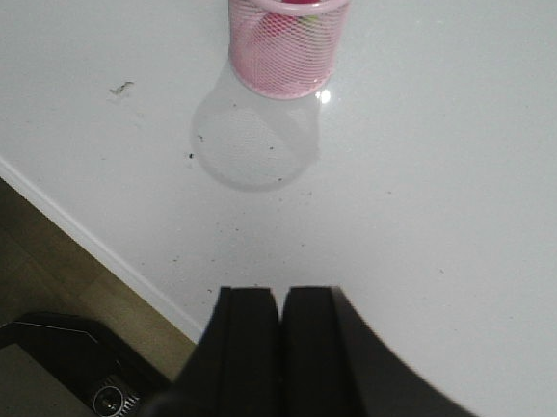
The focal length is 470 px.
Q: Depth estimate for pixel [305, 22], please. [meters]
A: Roughly 0.274 m from the viewpoint.
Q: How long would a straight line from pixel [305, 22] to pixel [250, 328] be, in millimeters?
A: I get 222 mm.
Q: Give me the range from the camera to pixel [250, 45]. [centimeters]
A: It's roughly 30.9 cm from the lens.
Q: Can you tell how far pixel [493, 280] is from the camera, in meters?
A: It's 0.323 m away.
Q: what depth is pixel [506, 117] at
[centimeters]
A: Its depth is about 36.4 cm.
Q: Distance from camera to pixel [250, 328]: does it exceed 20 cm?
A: nope
